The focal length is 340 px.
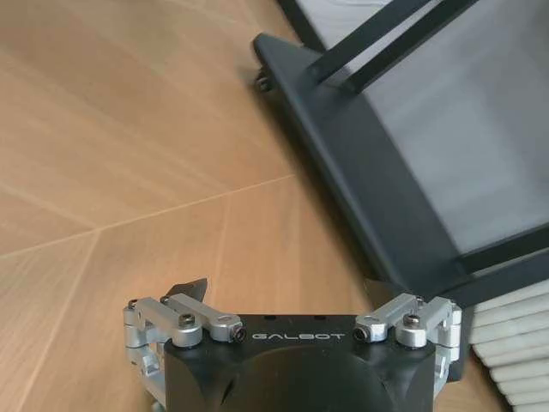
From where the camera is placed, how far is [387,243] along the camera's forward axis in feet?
1.810

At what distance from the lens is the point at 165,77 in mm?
483

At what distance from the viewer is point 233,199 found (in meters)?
0.461

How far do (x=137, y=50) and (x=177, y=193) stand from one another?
23.3cm

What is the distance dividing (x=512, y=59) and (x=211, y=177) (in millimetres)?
740

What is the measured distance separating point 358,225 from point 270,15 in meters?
0.723

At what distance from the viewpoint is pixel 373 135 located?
30.30 inches

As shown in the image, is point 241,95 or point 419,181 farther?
point 419,181

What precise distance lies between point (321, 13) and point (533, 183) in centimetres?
71.9

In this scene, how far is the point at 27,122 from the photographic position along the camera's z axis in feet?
1.028

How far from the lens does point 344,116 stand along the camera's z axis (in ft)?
2.278

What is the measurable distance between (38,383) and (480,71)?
0.954m

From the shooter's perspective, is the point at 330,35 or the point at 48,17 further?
the point at 330,35

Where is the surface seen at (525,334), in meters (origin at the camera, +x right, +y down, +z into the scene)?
(0.558, 0.275, 0.730)

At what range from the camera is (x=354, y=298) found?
56.0 cm

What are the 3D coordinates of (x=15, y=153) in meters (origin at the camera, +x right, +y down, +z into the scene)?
(-0.225, -0.049, 0.293)

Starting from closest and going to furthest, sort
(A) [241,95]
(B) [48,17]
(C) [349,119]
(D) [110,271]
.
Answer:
(D) [110,271]
(B) [48,17]
(A) [241,95]
(C) [349,119]

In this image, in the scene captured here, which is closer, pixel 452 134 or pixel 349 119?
pixel 349 119

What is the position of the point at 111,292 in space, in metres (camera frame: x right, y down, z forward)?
(-0.138, 0.072, 0.290)

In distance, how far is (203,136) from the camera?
0.482m

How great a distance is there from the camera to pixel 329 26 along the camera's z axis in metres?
0.972

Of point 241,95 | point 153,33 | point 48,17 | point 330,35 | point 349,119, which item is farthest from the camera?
point 330,35

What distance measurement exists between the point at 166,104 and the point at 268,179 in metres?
0.189
